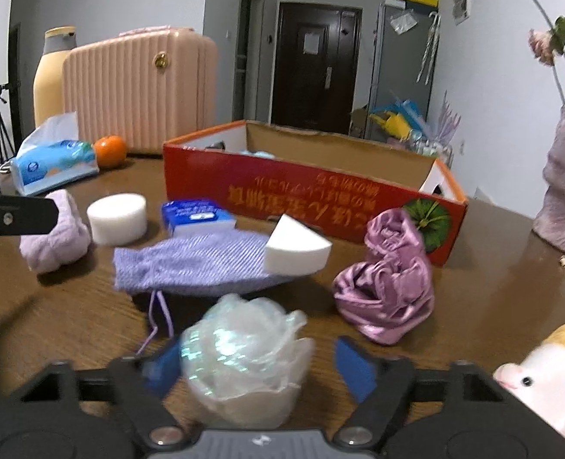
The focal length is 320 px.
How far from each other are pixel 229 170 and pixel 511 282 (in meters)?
0.330

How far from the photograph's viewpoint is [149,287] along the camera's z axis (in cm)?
17.1

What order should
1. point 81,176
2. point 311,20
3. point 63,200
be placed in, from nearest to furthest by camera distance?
point 63,200 → point 81,176 → point 311,20

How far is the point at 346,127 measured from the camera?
4563 millimetres

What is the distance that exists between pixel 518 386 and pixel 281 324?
0.134m

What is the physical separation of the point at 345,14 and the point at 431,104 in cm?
238.4

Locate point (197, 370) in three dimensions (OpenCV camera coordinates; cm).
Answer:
(-3.0, 5.0, 10.5)

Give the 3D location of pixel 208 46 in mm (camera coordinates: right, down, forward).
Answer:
(-128, -339, 511)

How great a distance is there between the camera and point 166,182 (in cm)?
36.0

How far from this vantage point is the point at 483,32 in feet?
4.075

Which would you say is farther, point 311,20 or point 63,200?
point 311,20

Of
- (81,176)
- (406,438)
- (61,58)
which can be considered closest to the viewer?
(406,438)

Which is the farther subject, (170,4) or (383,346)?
(170,4)

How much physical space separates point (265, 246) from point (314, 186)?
0.114 meters

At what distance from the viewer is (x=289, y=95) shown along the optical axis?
4.516m

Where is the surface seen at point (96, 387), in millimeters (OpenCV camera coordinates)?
(-54, 45, 74)

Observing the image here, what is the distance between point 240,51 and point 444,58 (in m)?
2.309

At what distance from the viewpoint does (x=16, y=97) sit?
9.433 ft

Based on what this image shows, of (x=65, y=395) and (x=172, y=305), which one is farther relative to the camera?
(x=172, y=305)

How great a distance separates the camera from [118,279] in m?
0.163

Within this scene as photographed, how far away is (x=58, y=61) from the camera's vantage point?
0.512 meters

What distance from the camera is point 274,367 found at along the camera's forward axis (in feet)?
0.345

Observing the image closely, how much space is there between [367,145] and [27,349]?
19.45 inches
